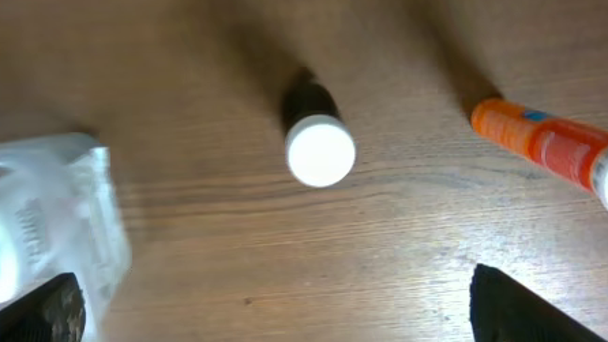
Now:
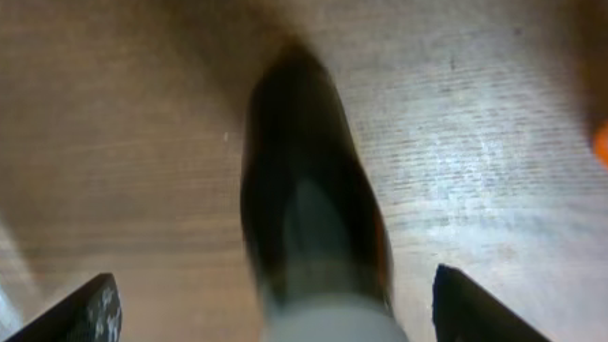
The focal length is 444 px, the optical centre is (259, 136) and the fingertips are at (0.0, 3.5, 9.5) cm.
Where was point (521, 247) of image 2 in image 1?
[448, 197]
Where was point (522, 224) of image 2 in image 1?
[445, 179]
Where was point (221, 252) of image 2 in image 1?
[264, 200]
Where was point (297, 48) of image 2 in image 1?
[304, 68]
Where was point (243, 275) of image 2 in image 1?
[279, 219]
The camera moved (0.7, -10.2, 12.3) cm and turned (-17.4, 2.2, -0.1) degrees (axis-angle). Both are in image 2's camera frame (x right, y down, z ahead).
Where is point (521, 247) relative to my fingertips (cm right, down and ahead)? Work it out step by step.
Same point in image 1: (448, 197)
Lens distortion: small
With the camera's turn undone = (448, 197) rotated by (17.4, -2.2, 0.1) degrees = (429, 61)
Parallax in y = 61 - 247 = -186 px
Pixels from centre = 61 - 136 = -75 px
Depth = (focal length · move down - pixels from centre · move ahead) / parallax = (444 · (-10.2) - (-75) · 12.3) / (-186) = (-4528.8 - (-922.5)) / (-186) = -3606.3 / (-186) = 19.4 cm
Right of the camera ≈ 11.6 cm
Down from the camera ≈ 4.9 cm
From the fingertips = (right, down, depth) - fingertips = (11.6, 4.9, 19.4) - (0.0, 3.5, 9.5) = (11.6, 1.4, 9.9) cm
Between the fingers? no
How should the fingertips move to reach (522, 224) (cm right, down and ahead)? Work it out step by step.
Same point in image 1: (445, 179)
Lens distortion: small
With the camera's turn undone = (445, 179) rotated by (17.4, -2.2, 0.1) degrees = (428, 43)
Parallax in y = 43 - 224 = -181 px
Pixels from centre = 43 - 136 = -93 px
Depth = (focal length · move down - pixels from centre · move ahead) / parallax = (444 · (-10.2) - (-93) · 12.3) / (-181) = (-4528.8 - (-1143.9)) / (-181) = -3384.9 / (-181) = 18.7 cm
Right of the camera ≈ 11.2 cm
Down from the camera ≈ 3.8 cm
From the fingertips = (right, down, depth) - fingertips = (11.2, 3.8, 18.7) - (0.0, 3.5, 9.5) = (11.2, 0.3, 9.2) cm
Between the fingers? no
